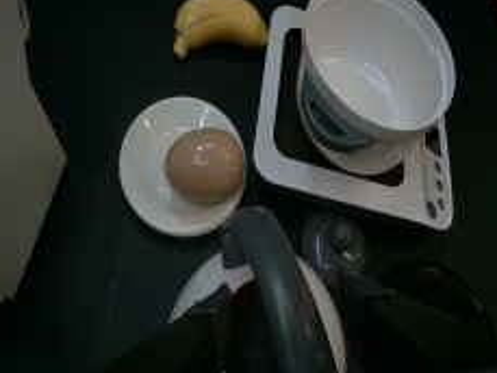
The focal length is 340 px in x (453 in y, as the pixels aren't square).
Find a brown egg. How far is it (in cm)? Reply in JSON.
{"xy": [205, 165], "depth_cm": 28.4}
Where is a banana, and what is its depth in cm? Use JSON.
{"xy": [211, 16], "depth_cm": 36.3}
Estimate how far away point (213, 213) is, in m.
0.31
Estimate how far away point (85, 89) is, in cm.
33.9
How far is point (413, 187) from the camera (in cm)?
33.9
